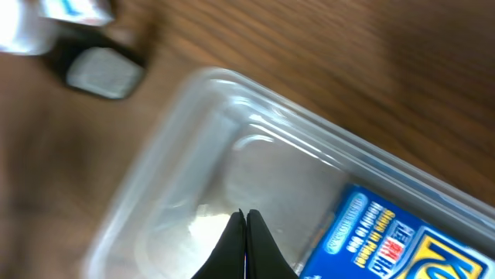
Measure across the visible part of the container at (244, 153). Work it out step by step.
True size ≈ 13.7 cm
Opposite edges: (281, 97), (290, 264)
Size in the image = sqrt((290 - 281)^2 + (264 - 97)^2) = 167 px
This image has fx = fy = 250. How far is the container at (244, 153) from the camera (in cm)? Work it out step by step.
Distance = focal length * true size / size in the image = 250 * 13.7 / 167 = 20.5 cm
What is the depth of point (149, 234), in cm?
22.3
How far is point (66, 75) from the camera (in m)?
0.174
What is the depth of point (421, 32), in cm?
20.0
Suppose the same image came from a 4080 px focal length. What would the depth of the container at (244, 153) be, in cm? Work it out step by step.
Distance = focal length * true size / size in the image = 4080 * 13.7 / 167 = 334.7 cm
